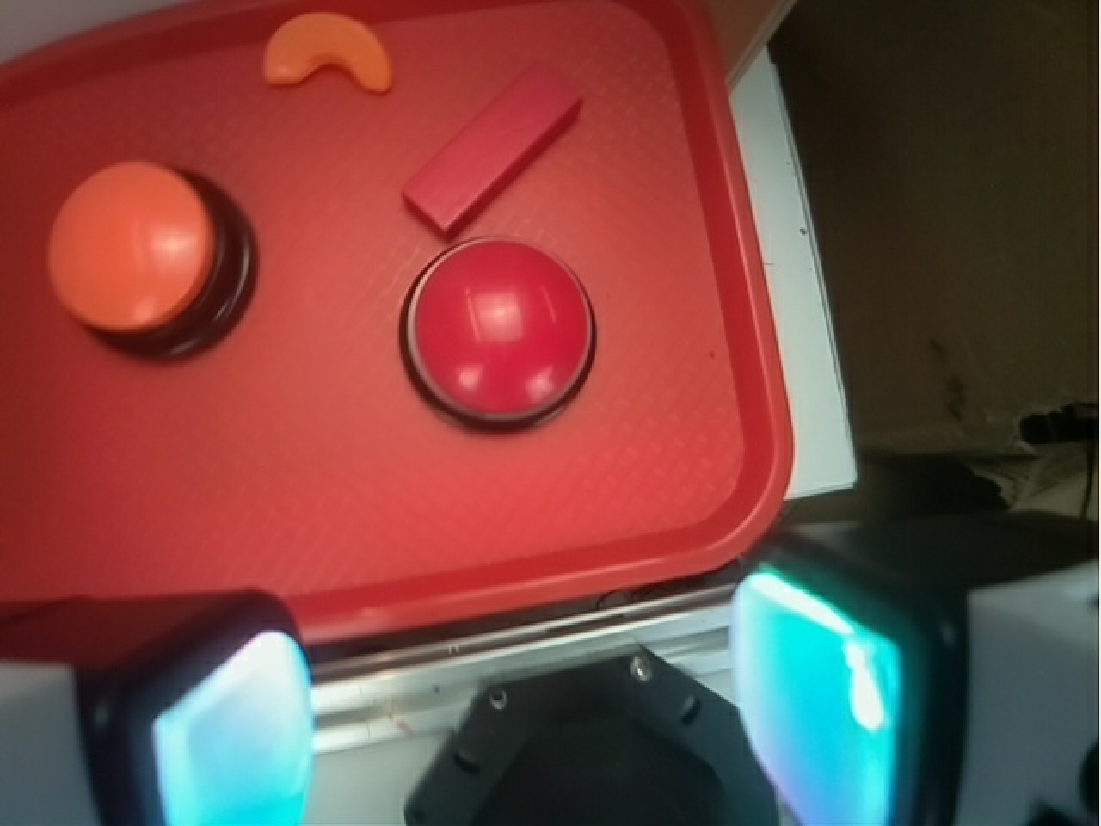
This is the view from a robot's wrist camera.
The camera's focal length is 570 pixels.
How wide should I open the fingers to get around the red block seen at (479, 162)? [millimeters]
About 31 mm, judging by the image.
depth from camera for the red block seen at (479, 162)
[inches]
10.0 in.
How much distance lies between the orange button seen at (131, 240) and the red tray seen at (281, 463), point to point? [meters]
Roughly 0.111 m in a straight line.
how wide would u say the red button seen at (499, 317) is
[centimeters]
I'd estimate 8.0 cm.
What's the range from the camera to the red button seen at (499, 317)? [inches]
I'd say 9.1 in.
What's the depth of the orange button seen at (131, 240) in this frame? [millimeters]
Roughly 221 mm.
